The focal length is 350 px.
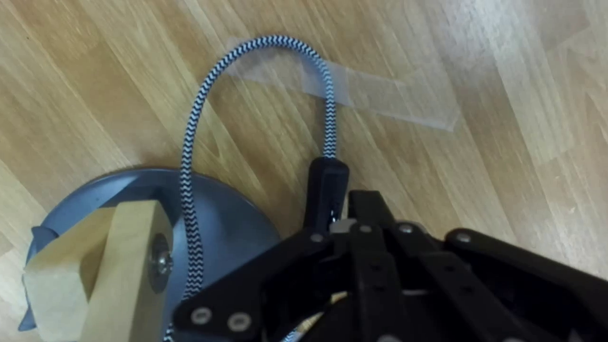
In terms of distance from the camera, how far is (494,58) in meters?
0.19

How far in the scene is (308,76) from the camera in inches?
7.04

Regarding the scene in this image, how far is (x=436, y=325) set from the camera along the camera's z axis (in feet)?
0.28

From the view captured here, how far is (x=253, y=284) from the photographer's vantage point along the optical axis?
96mm

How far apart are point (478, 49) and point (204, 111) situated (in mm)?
147

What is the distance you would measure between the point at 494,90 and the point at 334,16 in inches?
3.81

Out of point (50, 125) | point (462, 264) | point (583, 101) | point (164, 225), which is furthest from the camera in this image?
point (583, 101)

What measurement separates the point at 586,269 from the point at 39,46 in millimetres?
339

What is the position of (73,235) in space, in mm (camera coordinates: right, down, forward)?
(-79, 21, 119)

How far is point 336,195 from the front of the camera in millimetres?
181

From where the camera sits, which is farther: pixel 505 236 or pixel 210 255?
pixel 505 236

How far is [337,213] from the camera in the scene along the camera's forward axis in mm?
184

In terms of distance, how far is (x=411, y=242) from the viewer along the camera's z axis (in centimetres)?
11.8

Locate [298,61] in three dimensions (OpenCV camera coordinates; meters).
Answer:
(-0.003, -0.056, 0.176)

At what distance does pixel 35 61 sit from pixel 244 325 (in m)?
0.16

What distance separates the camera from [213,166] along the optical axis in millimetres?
186

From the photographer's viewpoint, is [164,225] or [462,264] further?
[164,225]

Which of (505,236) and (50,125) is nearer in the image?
(50,125)

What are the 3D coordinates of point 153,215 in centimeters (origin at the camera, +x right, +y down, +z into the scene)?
(-5.6, 1.6, 12.9)

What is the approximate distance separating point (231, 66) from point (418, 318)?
141mm

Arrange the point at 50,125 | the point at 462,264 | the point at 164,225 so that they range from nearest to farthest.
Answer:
the point at 462,264 < the point at 164,225 < the point at 50,125

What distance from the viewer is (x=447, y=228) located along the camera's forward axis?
0.21 m

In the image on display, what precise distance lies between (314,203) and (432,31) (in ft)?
0.35
